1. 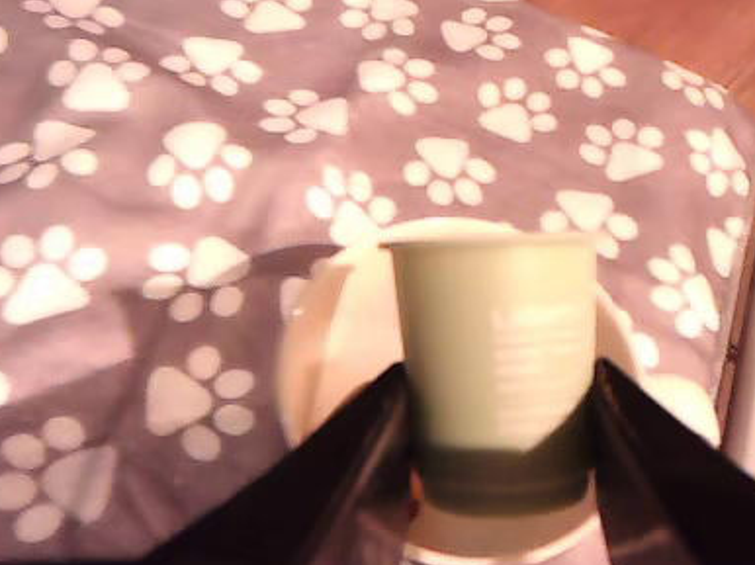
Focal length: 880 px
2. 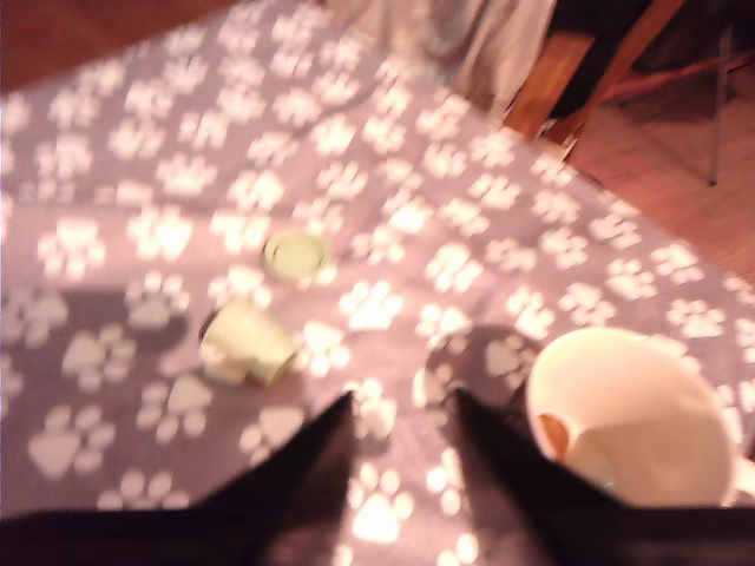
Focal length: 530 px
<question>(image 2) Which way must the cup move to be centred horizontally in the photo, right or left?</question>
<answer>right</answer>
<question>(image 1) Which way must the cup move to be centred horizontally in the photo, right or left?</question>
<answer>left</answer>
